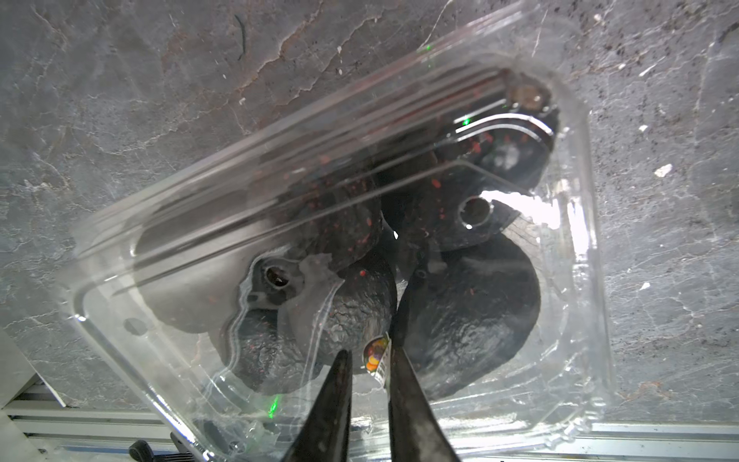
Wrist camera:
Check whether the distance from the camera to the spot at column 72, row 48 is below 11 centimetres.
no
Work out how far the spot at column 445, row 419 is from the camera's viewpoint. Reply in plain English.
Roughly 22.5 centimetres.
Would the spot at column 640, row 87 be farther from the viewpoint than the spot at column 79, row 403?
no
The spot at column 458, row 356 is how far from the camera? Reply in plain English.
Approximately 10.8 centimetres.
How far are the spot at column 586, row 330 and the spot at column 72, row 48 from each other? Reply in plain English.
Best guess: 36.1 centimetres.
Compute the norm of the vector from the spot at column 201, row 158 to the spot at column 458, row 356. Reply in plain English.
17.8 centimetres or so.
From this vantage point, how far off is the spot at column 201, row 158? Reply in plain English.
I'd estimate 16.2 centimetres.
Quick one: depth of the spot at column 586, row 330? Reply in plain English.
Around 17.8 centimetres.
